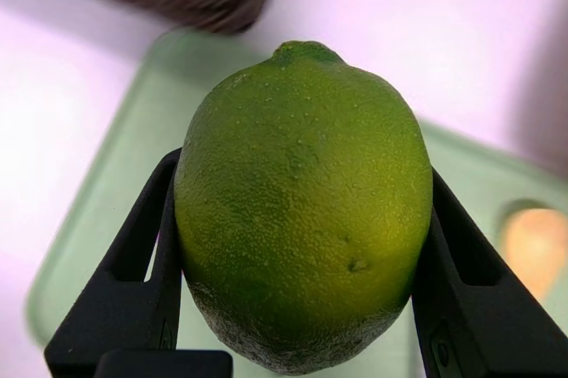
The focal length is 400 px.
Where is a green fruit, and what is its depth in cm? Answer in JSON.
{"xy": [304, 187], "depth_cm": 7.5}
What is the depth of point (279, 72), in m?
0.09
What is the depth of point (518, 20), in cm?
29.2
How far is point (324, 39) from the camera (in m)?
0.31
